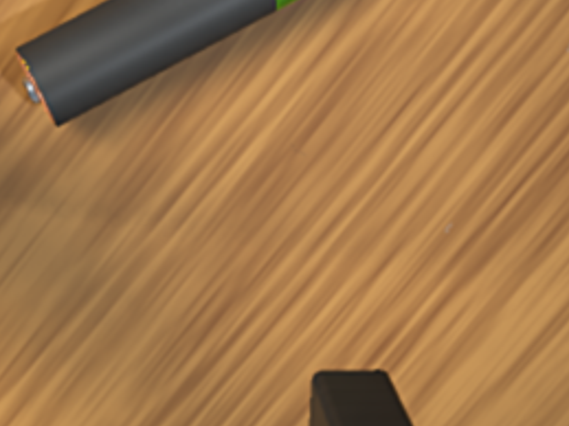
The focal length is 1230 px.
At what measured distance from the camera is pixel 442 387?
24.8 cm

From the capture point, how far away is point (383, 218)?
0.755ft

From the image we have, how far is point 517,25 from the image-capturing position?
0.226m

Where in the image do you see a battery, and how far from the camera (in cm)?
[174,14], 18.7 cm

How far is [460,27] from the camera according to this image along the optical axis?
22.2 centimetres
